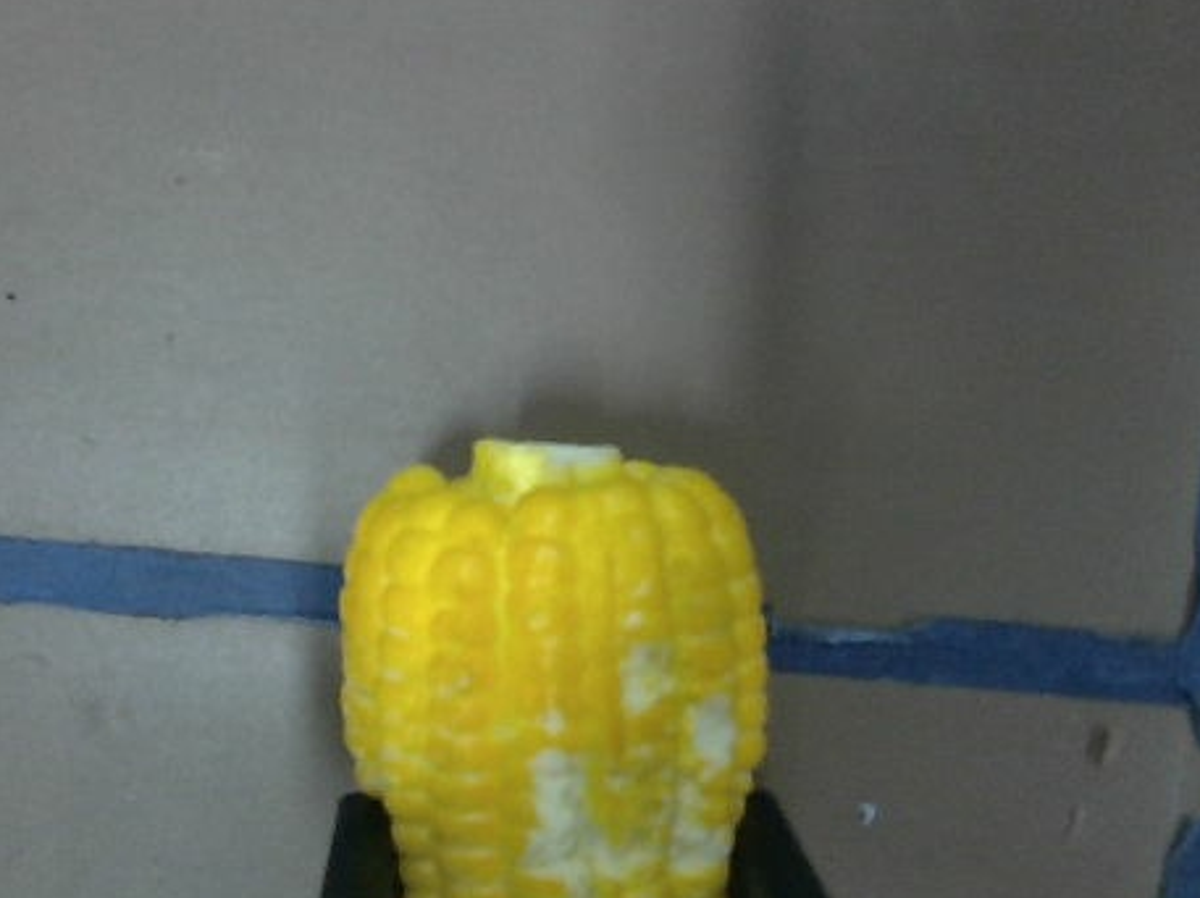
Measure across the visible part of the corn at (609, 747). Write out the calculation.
Physical span ≈ 4.6 cm
Opposite edges: (347, 747), (765, 747)
Span in the image = 765 − 347 = 418 px
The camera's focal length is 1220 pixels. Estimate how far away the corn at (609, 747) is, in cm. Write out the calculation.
Distance = focal length × physical span ÷ span in the image = 1220 × 4.6 ÷ 418 = 13.4 cm
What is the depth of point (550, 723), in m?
0.123
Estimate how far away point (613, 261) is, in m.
0.167
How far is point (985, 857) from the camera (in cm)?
17.2
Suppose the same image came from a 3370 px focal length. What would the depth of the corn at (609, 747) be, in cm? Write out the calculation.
Distance = focal length × physical span ÷ span in the image = 3370 × 4.6 ÷ 418 = 37.1 cm
